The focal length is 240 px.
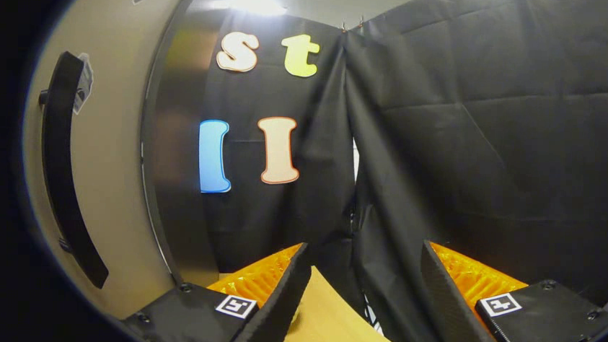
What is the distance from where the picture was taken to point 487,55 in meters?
0.383

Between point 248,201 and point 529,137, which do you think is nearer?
point 529,137

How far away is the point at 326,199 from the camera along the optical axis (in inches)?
38.05

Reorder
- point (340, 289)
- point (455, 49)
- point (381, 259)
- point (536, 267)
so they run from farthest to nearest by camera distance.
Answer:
point (340, 289), point (381, 259), point (455, 49), point (536, 267)

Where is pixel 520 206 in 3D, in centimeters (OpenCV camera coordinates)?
(49.0, 11.6, 35.3)

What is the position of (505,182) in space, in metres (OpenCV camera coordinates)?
(0.467, 0.045, 0.387)

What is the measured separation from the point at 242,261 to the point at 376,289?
0.563 metres

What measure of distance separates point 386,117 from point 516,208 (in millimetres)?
544

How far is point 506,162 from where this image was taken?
1.258 feet

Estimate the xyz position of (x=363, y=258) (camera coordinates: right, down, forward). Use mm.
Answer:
(228, 424, 882)

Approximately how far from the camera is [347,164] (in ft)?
3.134

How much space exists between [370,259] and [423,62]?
2.846 ft

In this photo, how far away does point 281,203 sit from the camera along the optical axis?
3.120 feet

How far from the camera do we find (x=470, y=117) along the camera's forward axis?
1.517 feet

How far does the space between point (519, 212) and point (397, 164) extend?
1.440 feet

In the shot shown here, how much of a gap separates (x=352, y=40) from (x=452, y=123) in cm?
73.7

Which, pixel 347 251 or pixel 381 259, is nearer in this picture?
pixel 381 259

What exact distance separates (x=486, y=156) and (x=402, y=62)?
480 millimetres

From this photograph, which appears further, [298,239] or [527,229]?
[298,239]

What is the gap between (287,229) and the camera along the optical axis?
38.71 inches

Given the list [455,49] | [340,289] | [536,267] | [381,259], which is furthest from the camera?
[340,289]

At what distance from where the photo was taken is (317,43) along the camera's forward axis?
964 millimetres

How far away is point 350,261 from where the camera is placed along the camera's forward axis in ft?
3.161
